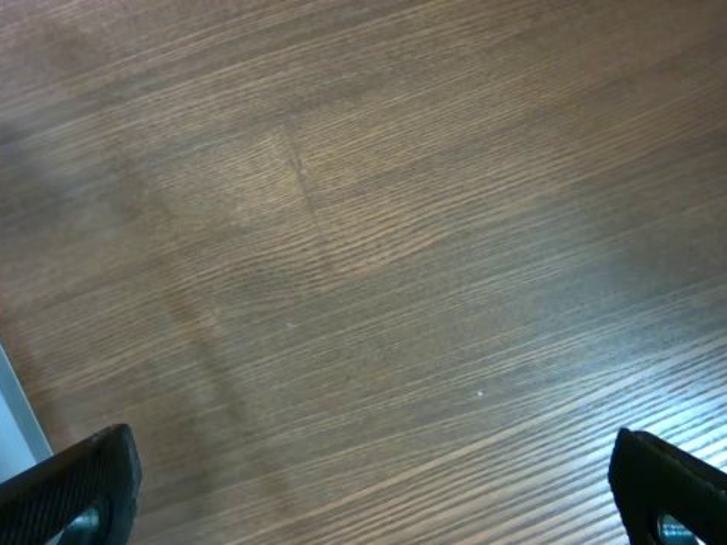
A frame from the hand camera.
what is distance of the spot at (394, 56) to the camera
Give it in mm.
300 millimetres
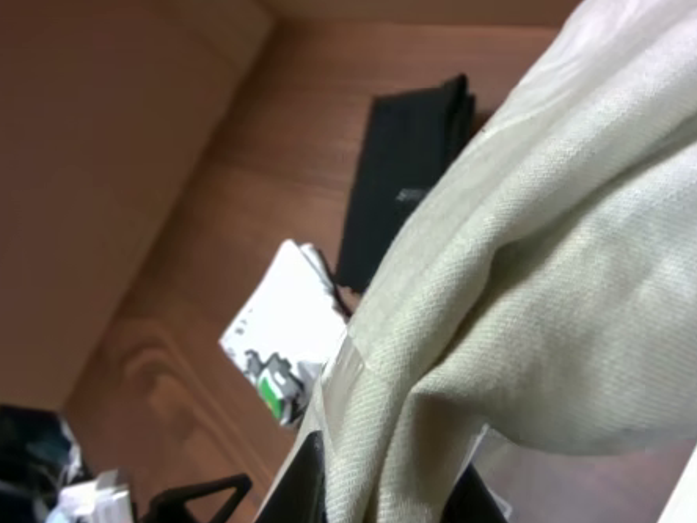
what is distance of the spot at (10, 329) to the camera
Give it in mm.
819 millimetres
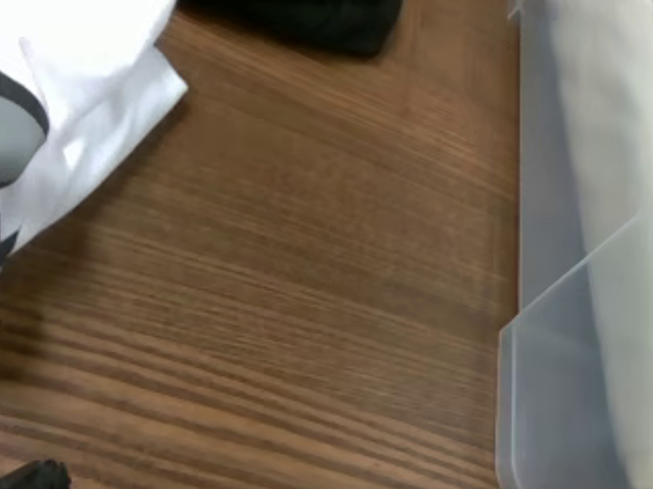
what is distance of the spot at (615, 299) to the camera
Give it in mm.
189 millimetres
